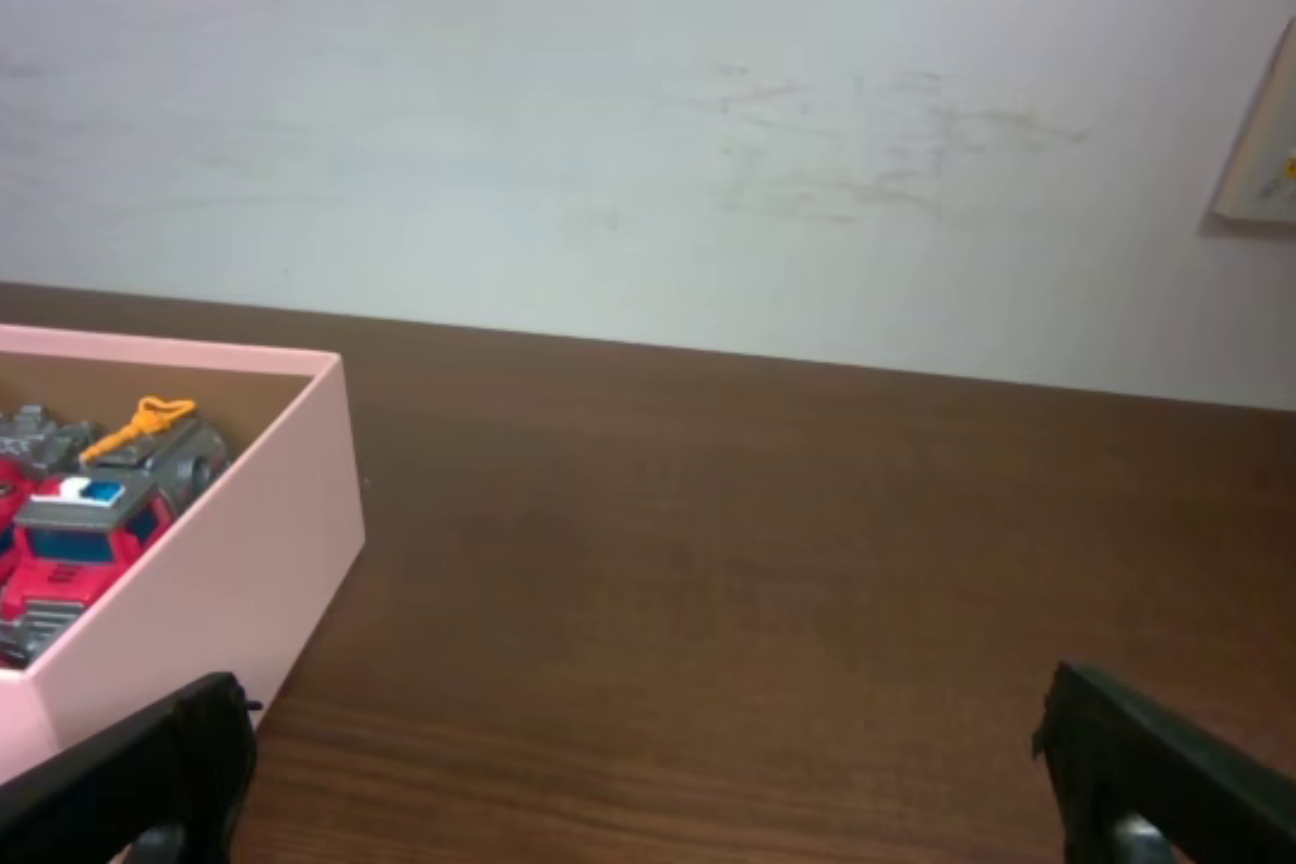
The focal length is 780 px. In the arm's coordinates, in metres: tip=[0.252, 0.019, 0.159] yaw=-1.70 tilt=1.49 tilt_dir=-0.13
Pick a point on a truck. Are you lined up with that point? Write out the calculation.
Truck: at (97, 514)
Where the gripper would land if lowered vertically: below the image
Error right in the image ~ -0.190 m
Error up in the image ~ 0.167 m
Image right, in the arm's axes = (cos(yaw), sin(yaw)) = (cos(-1.70), sin(-1.70)) = (-0.129, -0.992)
Image up, in the arm's axes = (-sin(yaw), cos(yaw)) = (0.992, -0.129)
Move = error right * image right + error up * image up = -0.190 * (-0.129, -0.992) + 0.167 * (0.992, -0.129) = (0.190, 0.167) m
New position = tip + move = (0.252, 0.019) + (0.190, 0.167) = (0.442, 0.186) m
Distance to move = sqrt(0.190**2 + 0.167**2) = 0.253 m
Lined up (within 0.02 m)? 0.253 >= 0.02, so no
